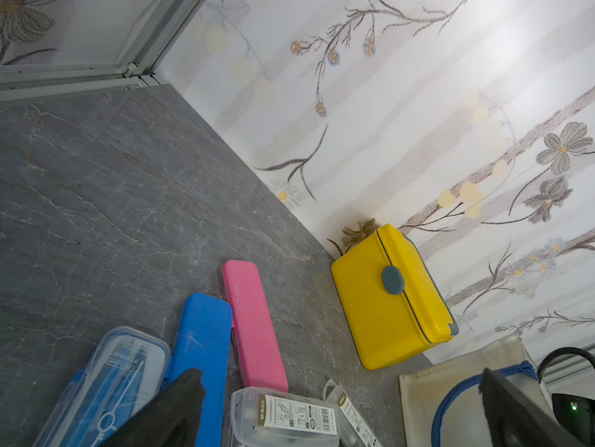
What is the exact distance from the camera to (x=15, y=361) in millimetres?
199

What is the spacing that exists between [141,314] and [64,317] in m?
0.050

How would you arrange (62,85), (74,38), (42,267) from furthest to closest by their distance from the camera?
1. (74,38)
2. (62,85)
3. (42,267)

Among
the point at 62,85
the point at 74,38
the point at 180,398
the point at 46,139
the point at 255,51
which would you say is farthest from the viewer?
the point at 255,51

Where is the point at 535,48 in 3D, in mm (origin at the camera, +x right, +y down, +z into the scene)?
(401, -277, 408)

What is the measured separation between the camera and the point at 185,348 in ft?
0.847

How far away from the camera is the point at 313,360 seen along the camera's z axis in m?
0.386

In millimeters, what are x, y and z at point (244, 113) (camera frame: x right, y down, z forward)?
(-92, -190, 533)

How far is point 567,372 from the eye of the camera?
67.2 centimetres

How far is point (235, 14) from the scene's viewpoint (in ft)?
1.521

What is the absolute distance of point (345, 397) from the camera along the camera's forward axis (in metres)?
0.360

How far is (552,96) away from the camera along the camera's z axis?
0.434 metres

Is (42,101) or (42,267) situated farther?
(42,101)

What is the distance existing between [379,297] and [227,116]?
16.27 inches

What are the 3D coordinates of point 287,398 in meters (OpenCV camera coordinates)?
(-0.008, 0.162, 0.278)

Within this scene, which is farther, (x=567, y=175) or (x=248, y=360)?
(x=567, y=175)

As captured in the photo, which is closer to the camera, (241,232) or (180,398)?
(180,398)

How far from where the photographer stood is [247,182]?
50.8 cm

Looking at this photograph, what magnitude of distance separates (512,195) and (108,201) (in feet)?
2.215

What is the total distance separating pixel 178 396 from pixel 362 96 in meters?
0.503

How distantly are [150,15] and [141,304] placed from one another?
428 mm

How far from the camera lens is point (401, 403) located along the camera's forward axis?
19.34 inches

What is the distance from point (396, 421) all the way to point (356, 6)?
642mm
